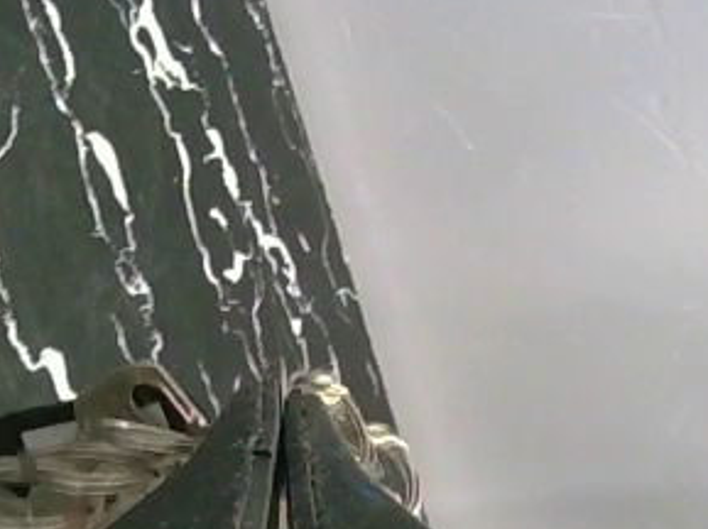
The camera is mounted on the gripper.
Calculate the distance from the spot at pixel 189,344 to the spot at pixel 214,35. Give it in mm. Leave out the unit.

126

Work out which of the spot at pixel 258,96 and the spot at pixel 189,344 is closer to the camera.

spot at pixel 189,344

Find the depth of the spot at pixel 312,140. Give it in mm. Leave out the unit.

454

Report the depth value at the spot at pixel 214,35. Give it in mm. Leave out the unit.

376

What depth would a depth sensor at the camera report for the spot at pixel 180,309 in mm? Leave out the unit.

327

